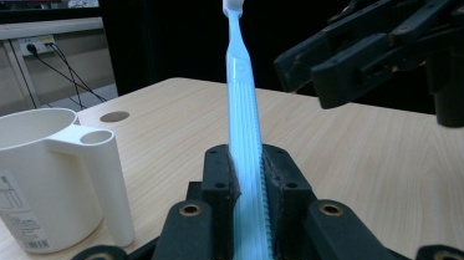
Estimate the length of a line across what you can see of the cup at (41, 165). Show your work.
Real size ≈ 11.6 cm
Opposite edges: (30, 111), (58, 250)
Apparent size = √((58 − 30)² + (250 − 111)²) = 142 px
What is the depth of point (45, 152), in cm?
17.6
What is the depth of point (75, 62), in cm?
154.8
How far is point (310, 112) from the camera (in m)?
0.45
